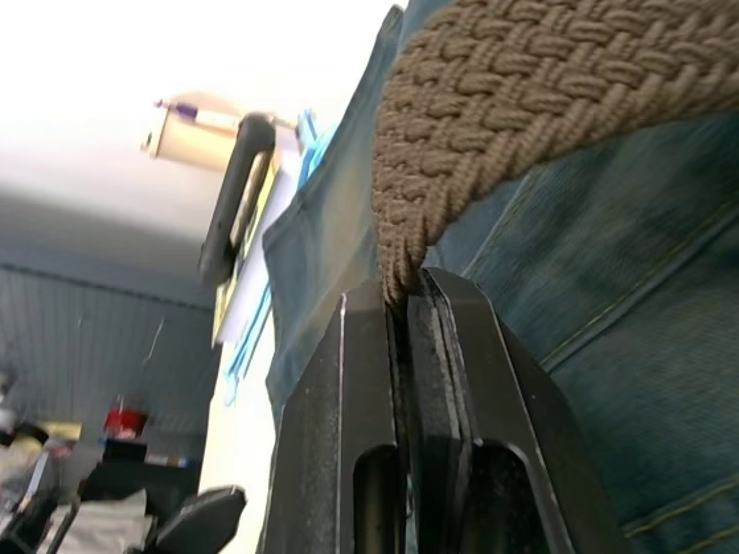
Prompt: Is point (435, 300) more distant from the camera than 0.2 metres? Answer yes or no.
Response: No

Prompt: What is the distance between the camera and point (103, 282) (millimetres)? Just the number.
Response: 964

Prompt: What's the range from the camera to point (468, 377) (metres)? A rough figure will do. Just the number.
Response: 0.06

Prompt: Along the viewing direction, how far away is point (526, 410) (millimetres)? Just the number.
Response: 61

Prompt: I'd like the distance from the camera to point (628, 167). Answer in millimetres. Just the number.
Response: 124

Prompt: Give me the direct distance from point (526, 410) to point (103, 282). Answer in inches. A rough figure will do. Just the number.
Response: 41

